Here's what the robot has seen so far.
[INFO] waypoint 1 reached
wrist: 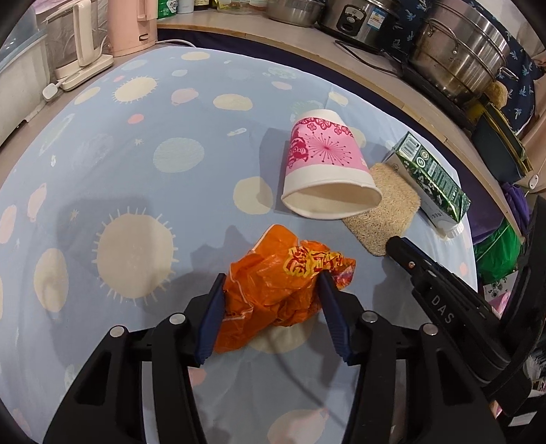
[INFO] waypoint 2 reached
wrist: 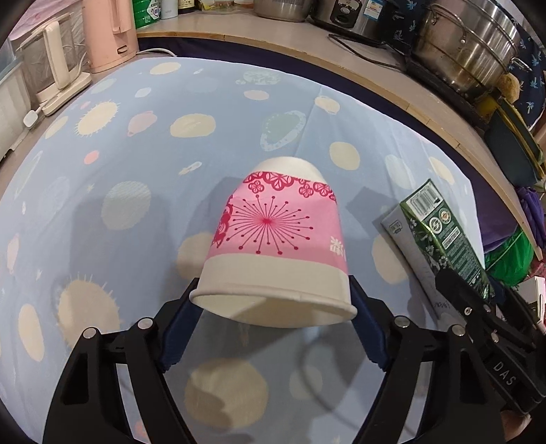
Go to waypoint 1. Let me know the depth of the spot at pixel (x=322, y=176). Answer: 0.139 metres
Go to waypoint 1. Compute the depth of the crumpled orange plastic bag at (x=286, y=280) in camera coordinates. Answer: 0.098 metres
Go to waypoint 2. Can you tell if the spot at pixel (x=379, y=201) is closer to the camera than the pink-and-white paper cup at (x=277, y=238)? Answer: no
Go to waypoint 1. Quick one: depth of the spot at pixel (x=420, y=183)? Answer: 0.193 metres
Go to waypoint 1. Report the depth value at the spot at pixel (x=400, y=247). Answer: 0.159 metres
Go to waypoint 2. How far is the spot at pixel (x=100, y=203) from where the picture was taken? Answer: 0.138 metres
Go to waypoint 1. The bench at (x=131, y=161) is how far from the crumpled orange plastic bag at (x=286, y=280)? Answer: 0.168 metres
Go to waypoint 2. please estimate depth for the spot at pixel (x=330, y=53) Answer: 0.300 metres
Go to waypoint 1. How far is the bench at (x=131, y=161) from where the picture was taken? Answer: 0.159 metres
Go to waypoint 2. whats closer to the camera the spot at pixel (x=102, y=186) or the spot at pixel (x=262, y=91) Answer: the spot at pixel (x=102, y=186)
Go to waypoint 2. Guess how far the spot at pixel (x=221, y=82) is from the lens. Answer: 0.234 metres
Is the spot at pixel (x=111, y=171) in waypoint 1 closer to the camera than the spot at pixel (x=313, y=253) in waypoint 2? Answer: no
